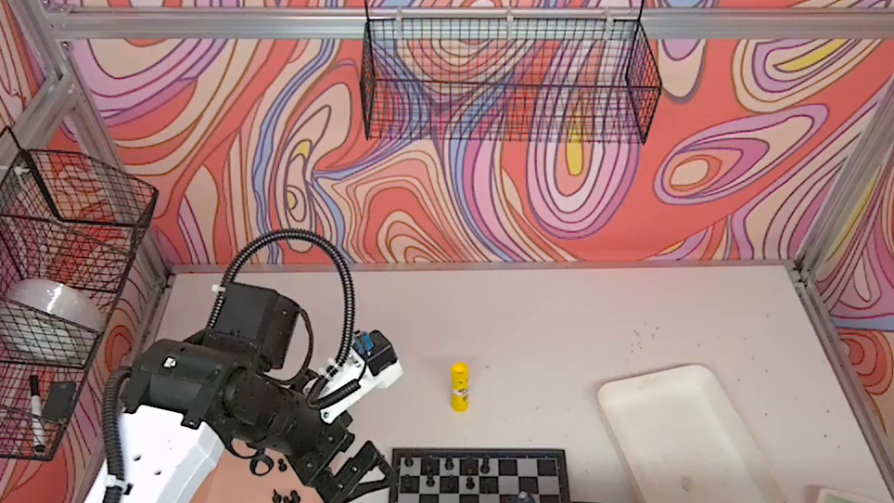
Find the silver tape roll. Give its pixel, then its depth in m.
(57, 300), 0.748 m
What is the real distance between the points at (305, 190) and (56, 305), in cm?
49.2
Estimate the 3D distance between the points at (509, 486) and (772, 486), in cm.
35.9
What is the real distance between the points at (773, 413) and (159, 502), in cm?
90.7
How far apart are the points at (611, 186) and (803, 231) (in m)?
0.381
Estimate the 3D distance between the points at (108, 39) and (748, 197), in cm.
103.4
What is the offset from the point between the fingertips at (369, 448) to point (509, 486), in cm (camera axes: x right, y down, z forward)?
16.7, 9.1, 22.4
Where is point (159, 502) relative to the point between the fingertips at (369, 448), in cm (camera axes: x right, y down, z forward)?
-10.3, -1.2, -27.7
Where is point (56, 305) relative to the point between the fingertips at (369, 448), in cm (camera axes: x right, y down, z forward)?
-34.7, -15.3, 2.3
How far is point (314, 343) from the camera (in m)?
0.622
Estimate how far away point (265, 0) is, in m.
0.918
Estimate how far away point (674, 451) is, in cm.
99.1
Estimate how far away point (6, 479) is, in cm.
84.3
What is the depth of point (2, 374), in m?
0.760
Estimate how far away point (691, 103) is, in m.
1.046
